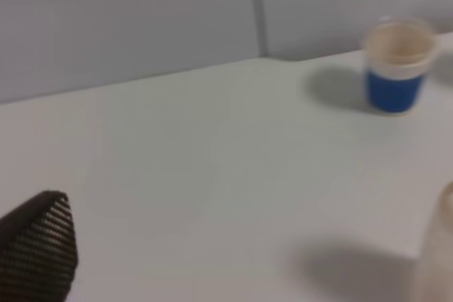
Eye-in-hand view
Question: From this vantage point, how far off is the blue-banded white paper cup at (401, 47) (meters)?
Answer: About 0.568 meters

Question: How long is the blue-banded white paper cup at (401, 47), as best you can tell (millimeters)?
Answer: About 107 millimeters

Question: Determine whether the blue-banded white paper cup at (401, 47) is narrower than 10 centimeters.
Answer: Yes

